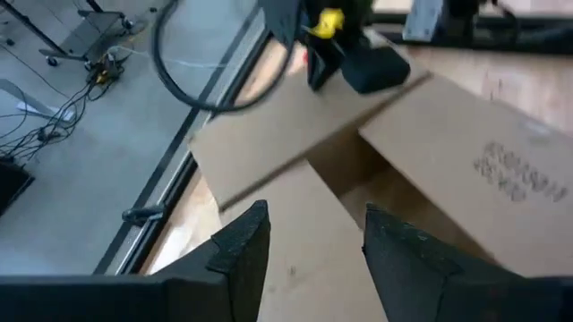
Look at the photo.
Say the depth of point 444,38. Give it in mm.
497 mm.
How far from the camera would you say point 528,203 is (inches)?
It's 10.0 in away.
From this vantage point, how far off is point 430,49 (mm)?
521 mm or so.
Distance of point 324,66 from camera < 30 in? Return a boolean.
true
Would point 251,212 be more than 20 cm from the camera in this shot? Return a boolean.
false
